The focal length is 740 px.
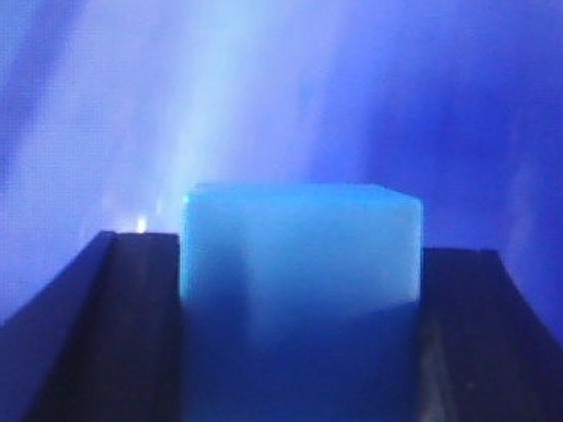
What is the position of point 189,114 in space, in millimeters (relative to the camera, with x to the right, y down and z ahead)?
(-45, -47, 361)

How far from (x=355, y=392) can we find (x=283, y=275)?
19 millimetres

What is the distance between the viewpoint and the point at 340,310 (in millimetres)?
103

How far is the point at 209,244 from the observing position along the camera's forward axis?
0.102 metres

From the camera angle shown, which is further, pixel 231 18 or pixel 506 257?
pixel 231 18

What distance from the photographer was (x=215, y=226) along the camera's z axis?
0.332ft

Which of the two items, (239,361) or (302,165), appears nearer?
(239,361)

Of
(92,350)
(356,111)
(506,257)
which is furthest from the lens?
(356,111)

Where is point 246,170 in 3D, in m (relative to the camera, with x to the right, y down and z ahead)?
(-0.016, -0.019, 0.351)

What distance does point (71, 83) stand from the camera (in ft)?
1.190

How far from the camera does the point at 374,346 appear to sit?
0.105 meters

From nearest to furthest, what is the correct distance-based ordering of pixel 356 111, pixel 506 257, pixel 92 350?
pixel 92 350 → pixel 506 257 → pixel 356 111

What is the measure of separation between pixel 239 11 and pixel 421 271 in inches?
12.02

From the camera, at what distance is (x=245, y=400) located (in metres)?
0.105

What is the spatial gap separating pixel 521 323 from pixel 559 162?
28.8cm

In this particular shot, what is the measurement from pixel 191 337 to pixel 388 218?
1.23 inches

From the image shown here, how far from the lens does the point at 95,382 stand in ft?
0.290

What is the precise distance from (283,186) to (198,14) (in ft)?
0.975

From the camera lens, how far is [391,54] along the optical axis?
1.255 feet

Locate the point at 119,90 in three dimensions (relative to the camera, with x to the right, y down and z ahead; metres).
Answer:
(-0.080, -0.059, 0.363)

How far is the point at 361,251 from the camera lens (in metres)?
0.103

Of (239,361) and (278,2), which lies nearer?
(239,361)

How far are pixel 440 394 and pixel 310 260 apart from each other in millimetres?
24
